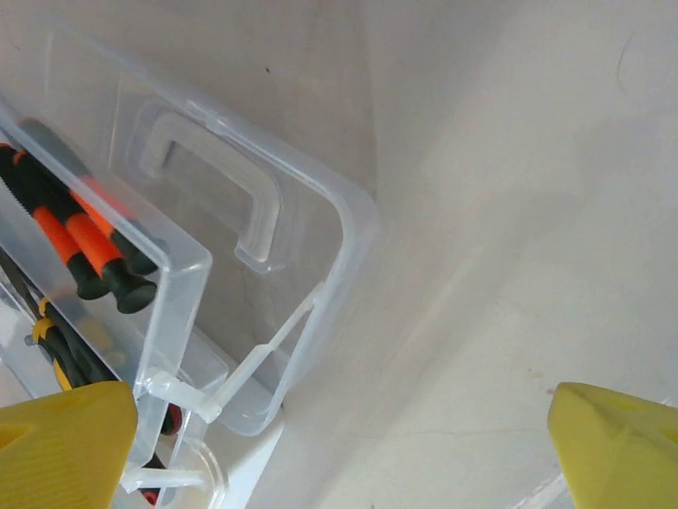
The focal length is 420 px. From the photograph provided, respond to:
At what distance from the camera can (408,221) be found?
8.52 inches

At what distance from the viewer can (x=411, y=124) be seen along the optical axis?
0.205 m

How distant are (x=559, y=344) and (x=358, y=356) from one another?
0.110 metres

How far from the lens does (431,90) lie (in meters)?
0.196

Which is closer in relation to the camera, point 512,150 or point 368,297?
point 512,150

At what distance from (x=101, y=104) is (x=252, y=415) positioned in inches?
10.59

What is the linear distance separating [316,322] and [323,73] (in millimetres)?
146

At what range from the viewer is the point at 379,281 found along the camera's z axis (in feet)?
0.764

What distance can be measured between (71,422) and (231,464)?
0.640 ft

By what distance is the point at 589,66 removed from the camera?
6.41 inches

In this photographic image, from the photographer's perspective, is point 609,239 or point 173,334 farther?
point 609,239

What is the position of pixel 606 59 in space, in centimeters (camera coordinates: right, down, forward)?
(10.4, -7.5, 16.0)

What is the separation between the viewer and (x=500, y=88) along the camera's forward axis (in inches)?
7.12

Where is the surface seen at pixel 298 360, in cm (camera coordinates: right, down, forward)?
(-2.6, 7.0, 27.8)

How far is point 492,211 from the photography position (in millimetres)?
194

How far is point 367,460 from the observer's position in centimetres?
26.6

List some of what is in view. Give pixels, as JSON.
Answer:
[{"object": "clear carry handle", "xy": [217, 186]}]

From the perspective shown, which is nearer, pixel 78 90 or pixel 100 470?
pixel 100 470
